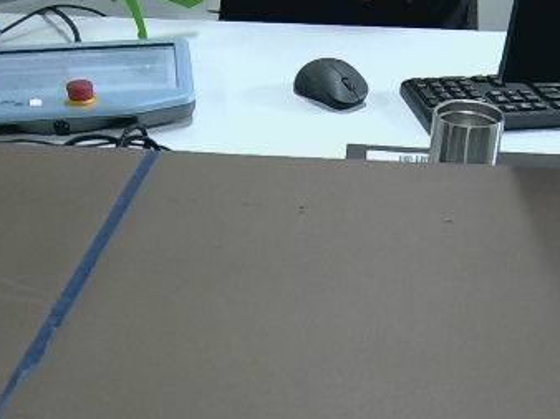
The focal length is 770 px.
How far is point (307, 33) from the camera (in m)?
1.149
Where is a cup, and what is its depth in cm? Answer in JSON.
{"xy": [466, 125], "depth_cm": 60.1}
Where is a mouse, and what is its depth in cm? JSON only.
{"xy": [327, 80], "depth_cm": 92.8}
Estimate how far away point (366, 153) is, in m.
0.671
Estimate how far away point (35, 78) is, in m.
0.905
